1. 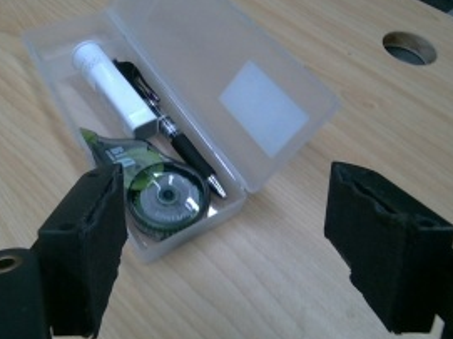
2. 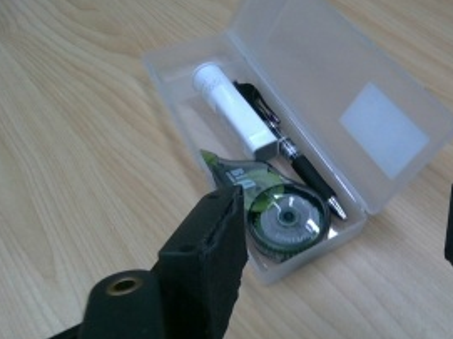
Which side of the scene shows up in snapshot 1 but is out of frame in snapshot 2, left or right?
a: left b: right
b
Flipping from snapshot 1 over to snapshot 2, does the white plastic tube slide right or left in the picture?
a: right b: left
a
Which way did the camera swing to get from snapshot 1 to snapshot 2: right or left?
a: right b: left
b
